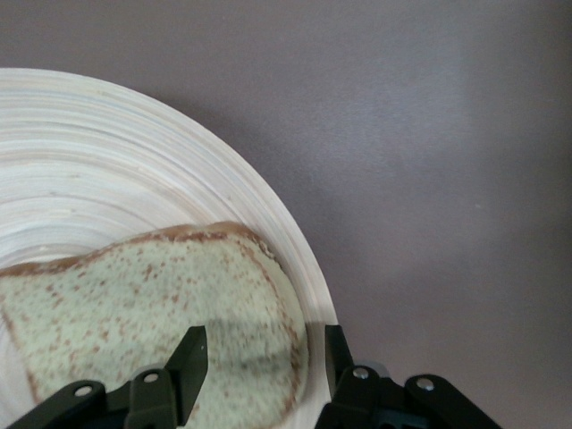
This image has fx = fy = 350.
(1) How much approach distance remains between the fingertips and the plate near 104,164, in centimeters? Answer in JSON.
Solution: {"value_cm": 0.9}
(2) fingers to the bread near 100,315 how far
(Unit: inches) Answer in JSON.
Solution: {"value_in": 3.1}
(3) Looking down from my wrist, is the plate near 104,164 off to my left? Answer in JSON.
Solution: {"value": true}
